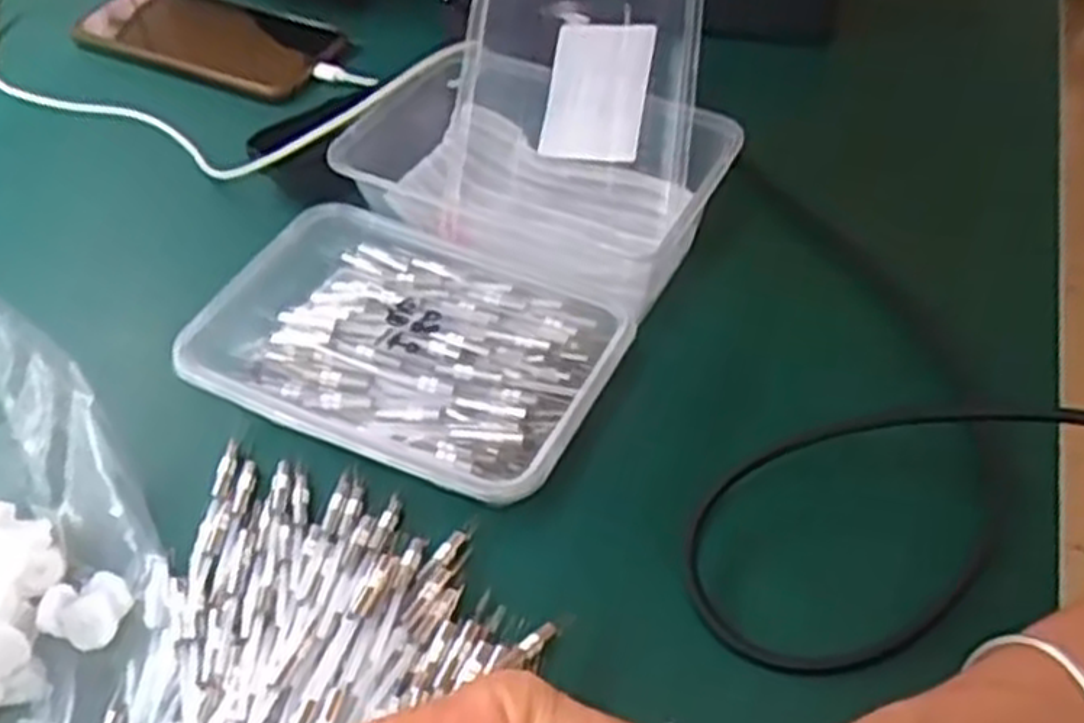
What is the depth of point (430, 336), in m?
0.439
